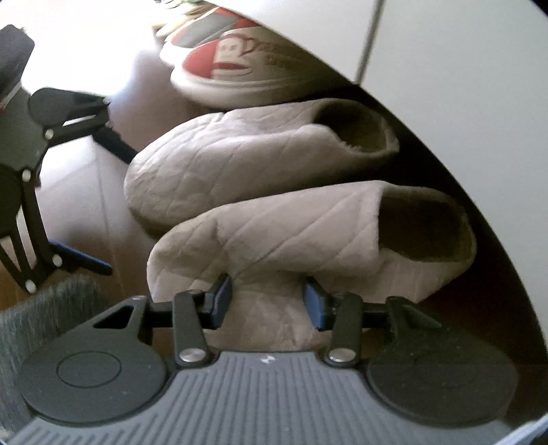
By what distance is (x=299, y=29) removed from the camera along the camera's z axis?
0.461 ft

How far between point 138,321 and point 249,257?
0.208 ft

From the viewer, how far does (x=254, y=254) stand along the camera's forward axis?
0.396 ft

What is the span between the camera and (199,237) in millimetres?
124

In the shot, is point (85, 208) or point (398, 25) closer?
point (398, 25)

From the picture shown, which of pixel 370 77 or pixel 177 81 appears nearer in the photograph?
pixel 370 77

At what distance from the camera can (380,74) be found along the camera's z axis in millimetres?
108

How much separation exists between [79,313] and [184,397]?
190mm

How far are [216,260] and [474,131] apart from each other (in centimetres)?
13.7

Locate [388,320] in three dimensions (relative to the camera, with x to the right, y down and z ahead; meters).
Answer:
(0.041, 0.033, 0.076)

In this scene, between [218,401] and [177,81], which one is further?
[177,81]

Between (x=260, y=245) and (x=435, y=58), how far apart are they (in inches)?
4.72

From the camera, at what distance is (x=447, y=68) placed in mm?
72

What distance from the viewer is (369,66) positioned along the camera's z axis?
0.111 metres

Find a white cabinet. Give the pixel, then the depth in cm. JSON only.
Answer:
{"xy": [462, 86], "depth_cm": 7.0}

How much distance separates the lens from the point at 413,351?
0.054 m

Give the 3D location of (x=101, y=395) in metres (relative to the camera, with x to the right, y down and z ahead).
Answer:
(-0.037, 0.037, 0.037)

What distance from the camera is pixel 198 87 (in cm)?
25.1
